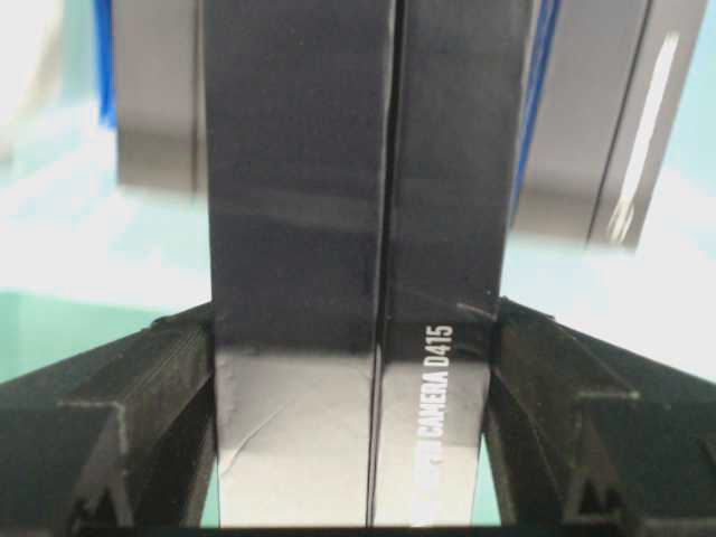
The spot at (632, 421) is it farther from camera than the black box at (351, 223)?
no
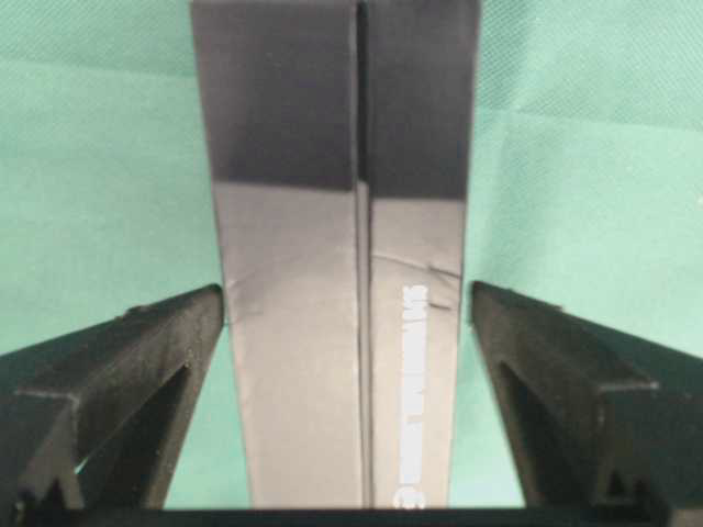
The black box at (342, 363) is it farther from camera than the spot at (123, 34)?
no
